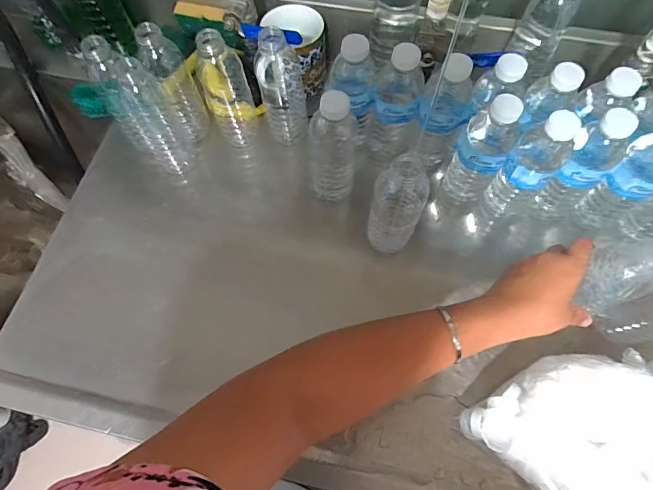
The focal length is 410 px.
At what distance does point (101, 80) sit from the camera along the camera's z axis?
49.8 centimetres

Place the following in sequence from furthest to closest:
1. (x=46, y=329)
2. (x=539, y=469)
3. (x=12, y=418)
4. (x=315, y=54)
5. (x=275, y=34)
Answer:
(x=12, y=418), (x=315, y=54), (x=46, y=329), (x=275, y=34), (x=539, y=469)

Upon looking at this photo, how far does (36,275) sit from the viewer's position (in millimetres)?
548

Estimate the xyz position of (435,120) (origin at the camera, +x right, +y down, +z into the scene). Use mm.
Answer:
(132, -152, 497)

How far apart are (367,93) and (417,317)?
0.290m

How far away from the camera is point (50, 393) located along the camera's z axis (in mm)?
462

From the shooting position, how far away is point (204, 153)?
62.0 centimetres

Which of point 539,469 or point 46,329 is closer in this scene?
point 539,469

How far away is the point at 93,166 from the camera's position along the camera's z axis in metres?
0.604

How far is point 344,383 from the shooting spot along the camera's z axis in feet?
1.088

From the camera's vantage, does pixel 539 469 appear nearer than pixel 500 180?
Yes

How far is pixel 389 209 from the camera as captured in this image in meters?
0.475

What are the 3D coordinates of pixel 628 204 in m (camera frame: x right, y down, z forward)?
(0.370, -0.050, 0.500)

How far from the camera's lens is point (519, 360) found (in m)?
0.490

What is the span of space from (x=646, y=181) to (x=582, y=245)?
133 mm

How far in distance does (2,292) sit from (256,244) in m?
0.460

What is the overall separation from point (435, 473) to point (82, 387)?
410 mm

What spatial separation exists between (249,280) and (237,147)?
0.704 ft

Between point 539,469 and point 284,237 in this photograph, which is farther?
point 284,237

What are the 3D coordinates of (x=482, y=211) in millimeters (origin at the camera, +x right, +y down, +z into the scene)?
(222, -48, 583)

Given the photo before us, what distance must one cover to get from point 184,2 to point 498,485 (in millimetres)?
787

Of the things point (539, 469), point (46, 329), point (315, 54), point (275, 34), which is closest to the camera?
point (539, 469)

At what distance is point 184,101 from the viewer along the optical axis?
1.933ft
